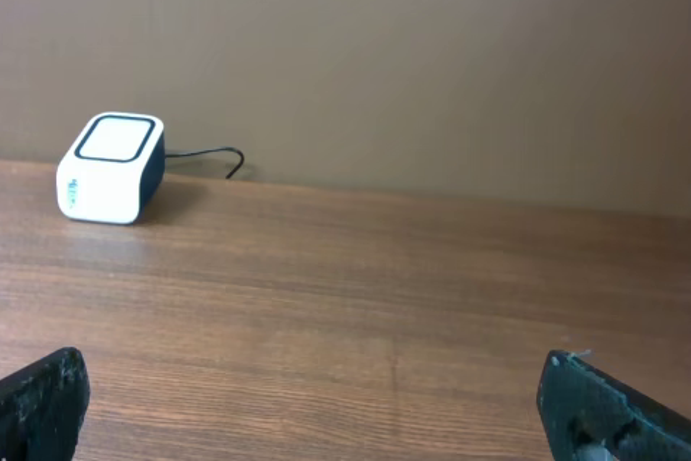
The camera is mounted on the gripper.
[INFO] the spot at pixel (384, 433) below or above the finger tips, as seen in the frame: Below.
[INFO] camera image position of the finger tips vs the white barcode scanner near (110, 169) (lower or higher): Lower.
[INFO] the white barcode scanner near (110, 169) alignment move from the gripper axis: Left 21.4 centimetres, then down 10.3 centimetres.
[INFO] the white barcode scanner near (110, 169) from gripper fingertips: 45.0 centimetres.
